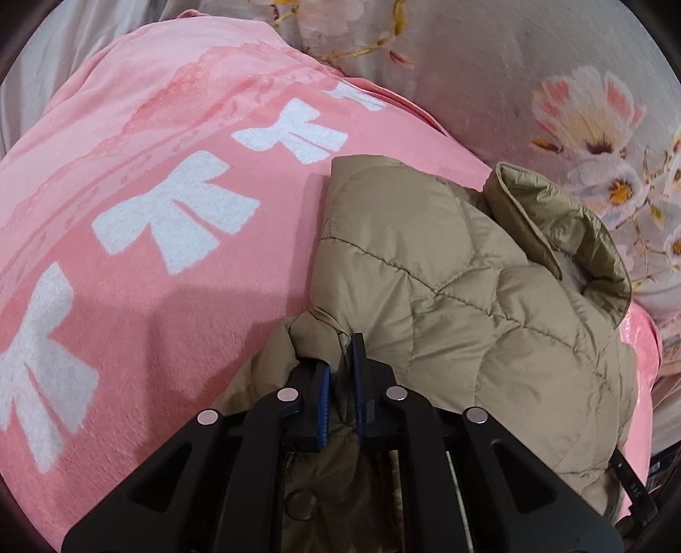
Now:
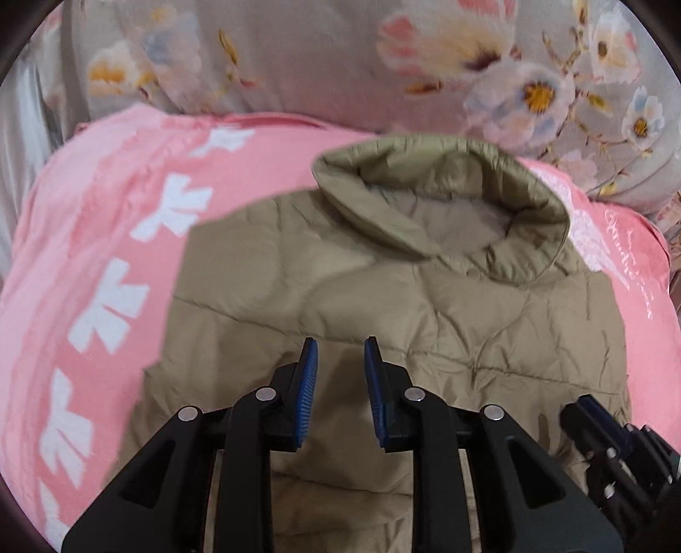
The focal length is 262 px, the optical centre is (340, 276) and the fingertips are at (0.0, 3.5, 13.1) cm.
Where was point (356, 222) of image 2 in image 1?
[526, 236]
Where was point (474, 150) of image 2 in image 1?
[587, 217]
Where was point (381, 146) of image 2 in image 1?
[539, 182]
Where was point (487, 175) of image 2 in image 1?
[585, 241]
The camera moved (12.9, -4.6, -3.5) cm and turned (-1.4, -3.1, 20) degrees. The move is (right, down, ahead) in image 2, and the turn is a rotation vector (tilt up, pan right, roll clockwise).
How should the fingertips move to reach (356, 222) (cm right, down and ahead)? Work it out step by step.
In image 1: (526, 236)
Lens distortion: too large to triangulate
Depth by eye ≈ 21.1 cm
Right of the camera = (x − centre x) × depth / focal length = (356 − 340) × 21.1 / 262 = 1.3 cm
Down from the camera = (y − centre y) × depth / focal length = (222 − 276) × 21.1 / 262 = -4.3 cm
Offset = (right, down, depth) − fingertips = (1.3, -4.3, 21.1) − (0.0, 3.5, 13.1) = (1.3, -7.8, 8.0) cm
If I closed now, would that point be between the fingertips? no
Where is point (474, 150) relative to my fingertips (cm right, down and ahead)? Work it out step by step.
In image 1: (587, 217)
Lens distortion: too large to triangulate
Depth by eye ≈ 22.1 cm
Right of the camera ≈ 13.8 cm
Down from the camera ≈ -12.9 cm
Offset = (right, down, depth) − fingertips = (13.8, -12.9, 22.1) − (0.0, 3.5, 13.1) = (13.8, -16.4, 9.0) cm
If I closed now, would that point be between the fingertips? no
